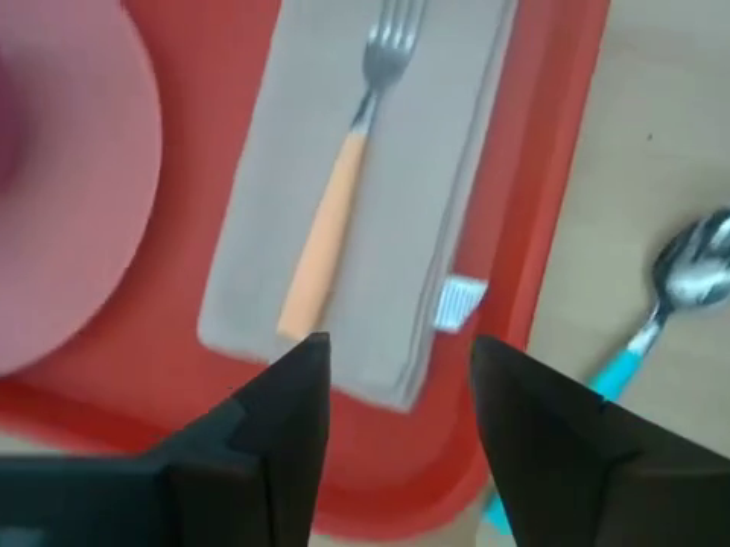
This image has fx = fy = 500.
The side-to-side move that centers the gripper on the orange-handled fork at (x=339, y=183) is 0.017 m left.
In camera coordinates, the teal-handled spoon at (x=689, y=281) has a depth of 0.240 m.
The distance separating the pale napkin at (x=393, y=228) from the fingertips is 0.149 m.
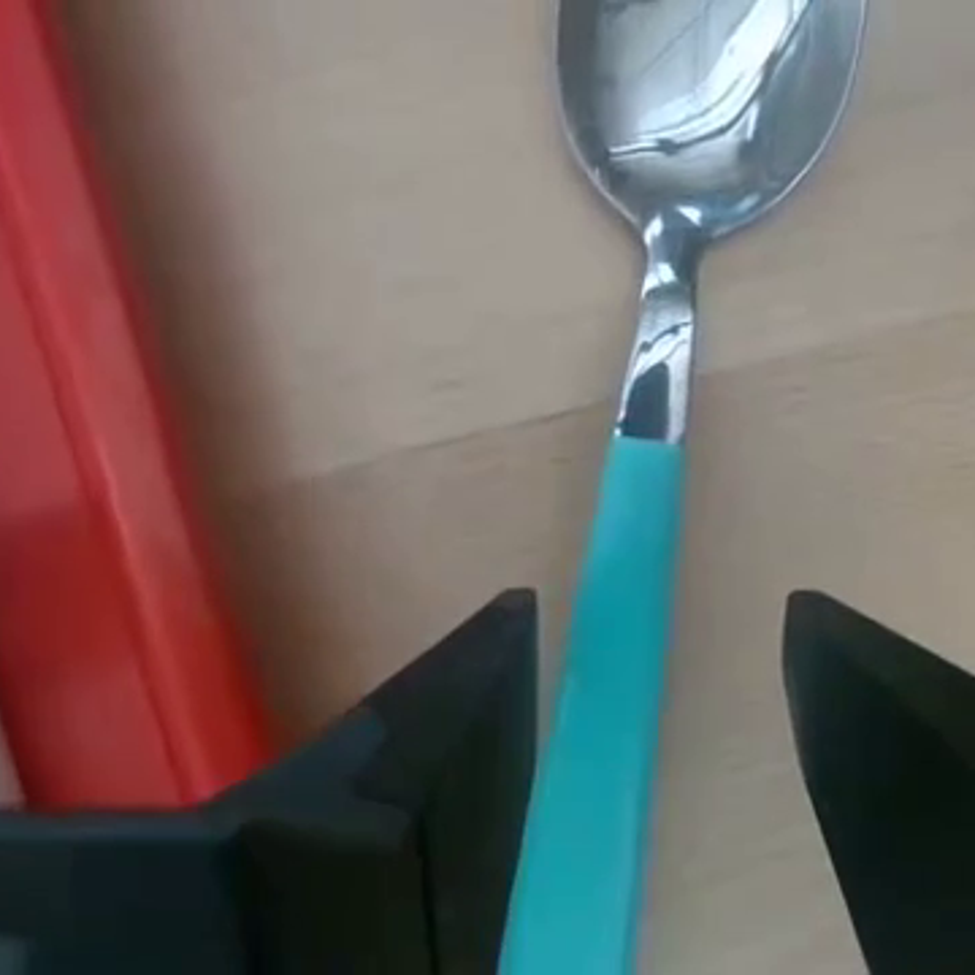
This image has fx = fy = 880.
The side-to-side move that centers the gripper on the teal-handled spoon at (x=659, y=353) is 0.001 m left.
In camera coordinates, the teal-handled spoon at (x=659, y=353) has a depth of 0.120 m.
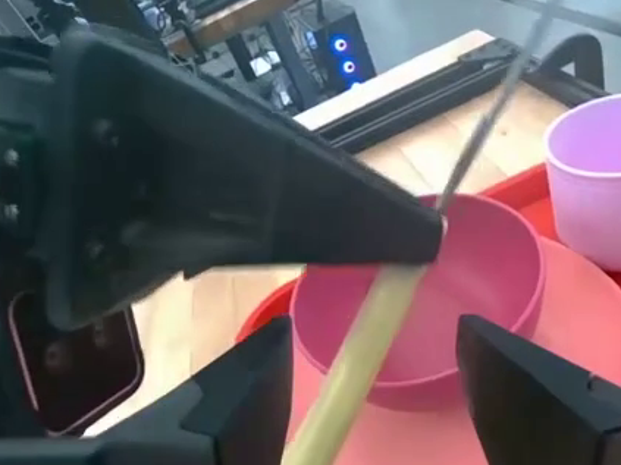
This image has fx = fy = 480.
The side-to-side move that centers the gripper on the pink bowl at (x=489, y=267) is 0.084 m right.
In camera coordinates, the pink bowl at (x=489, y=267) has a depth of 0.302 m.
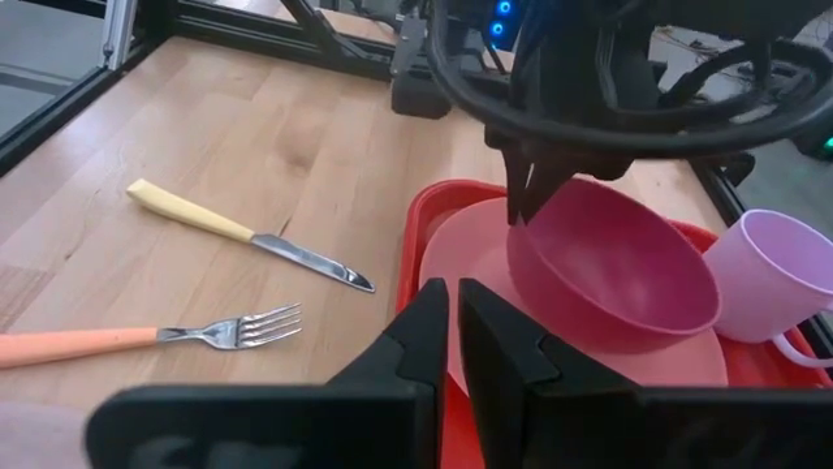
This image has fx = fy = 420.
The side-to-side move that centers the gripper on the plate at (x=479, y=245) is 0.045 m right.
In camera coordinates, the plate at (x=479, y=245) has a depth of 0.374 m.
